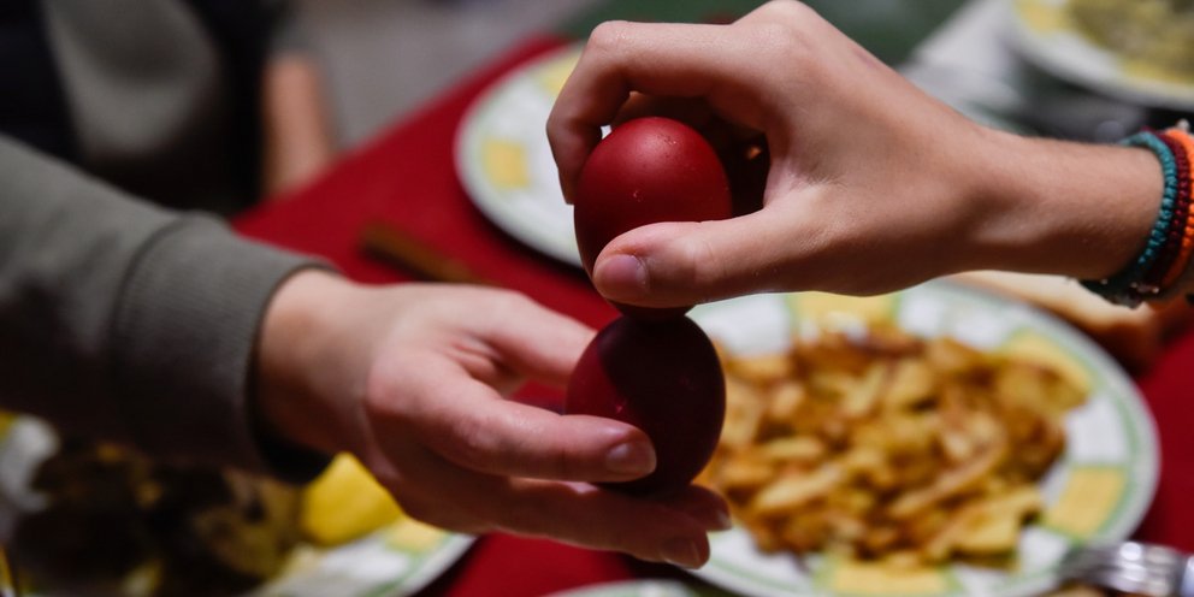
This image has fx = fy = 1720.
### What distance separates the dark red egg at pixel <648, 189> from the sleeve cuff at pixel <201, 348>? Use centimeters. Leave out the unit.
25.6

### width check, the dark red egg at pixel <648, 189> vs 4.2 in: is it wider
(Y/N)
N

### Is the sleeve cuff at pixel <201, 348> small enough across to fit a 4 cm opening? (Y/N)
N

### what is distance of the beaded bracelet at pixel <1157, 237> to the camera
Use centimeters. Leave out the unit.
51.3

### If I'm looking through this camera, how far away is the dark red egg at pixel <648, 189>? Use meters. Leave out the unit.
0.436

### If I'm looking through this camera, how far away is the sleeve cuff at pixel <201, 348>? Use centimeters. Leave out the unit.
63.2

